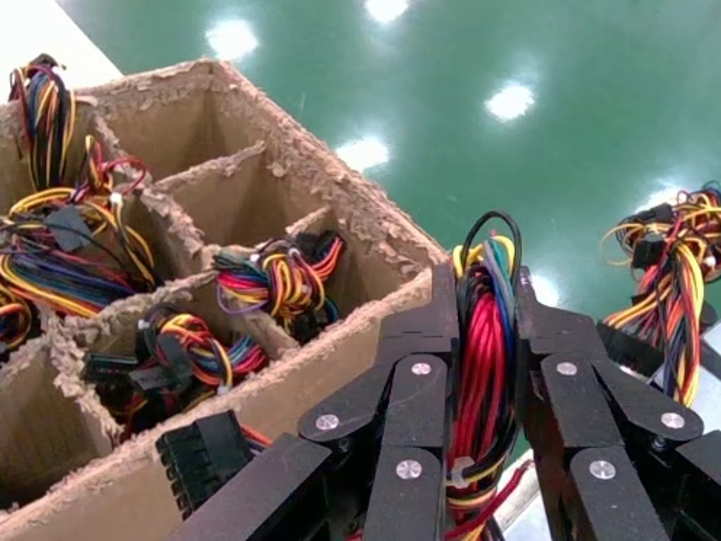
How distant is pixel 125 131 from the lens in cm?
48.0

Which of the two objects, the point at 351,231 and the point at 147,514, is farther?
the point at 351,231

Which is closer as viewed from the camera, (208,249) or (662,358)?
(662,358)

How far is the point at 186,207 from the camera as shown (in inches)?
17.65

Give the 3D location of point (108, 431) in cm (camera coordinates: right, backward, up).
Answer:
(-11.4, -30.4, -7.4)

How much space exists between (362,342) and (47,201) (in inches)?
7.93

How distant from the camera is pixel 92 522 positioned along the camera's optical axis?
0.277m

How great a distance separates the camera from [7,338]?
0.341 m

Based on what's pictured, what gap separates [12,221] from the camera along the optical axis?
364 mm

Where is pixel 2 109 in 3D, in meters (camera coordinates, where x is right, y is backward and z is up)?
(-0.223, -0.428, 0.101)

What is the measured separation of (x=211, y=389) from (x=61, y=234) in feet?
0.397

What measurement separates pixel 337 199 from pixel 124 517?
225 millimetres

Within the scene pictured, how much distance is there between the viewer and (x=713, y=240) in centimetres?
35.4

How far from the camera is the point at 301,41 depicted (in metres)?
2.095

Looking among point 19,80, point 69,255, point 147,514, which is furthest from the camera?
point 19,80

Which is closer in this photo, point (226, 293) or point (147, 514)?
point (147, 514)

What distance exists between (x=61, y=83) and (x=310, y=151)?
164 mm

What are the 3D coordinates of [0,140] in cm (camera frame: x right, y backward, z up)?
(-22.6, -43.2, 8.2)

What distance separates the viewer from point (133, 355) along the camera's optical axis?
37.0cm

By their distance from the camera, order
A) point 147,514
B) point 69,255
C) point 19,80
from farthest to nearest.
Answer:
point 19,80, point 69,255, point 147,514

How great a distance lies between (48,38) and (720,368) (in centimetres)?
96.6

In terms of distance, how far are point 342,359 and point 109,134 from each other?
235mm

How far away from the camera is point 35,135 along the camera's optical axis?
1.433 ft
